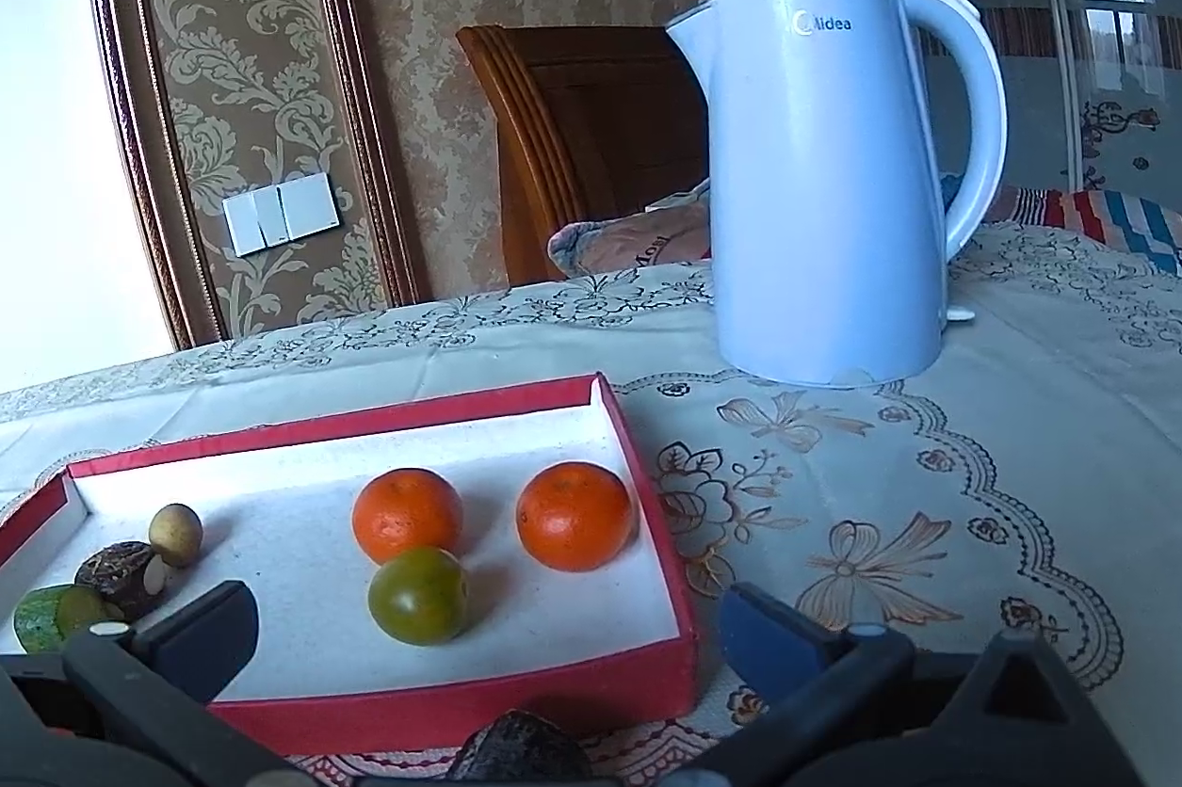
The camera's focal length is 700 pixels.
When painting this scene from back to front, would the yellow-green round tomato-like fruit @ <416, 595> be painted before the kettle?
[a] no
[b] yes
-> a
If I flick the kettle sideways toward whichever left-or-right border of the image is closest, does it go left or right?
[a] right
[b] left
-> a
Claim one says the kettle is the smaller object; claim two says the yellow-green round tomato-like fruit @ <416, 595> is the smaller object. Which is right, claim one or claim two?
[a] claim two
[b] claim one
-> a
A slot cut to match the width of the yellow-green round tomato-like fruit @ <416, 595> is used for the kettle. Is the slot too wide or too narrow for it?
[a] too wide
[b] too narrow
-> b
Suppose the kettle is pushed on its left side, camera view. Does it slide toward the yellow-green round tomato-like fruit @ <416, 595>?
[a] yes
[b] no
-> b
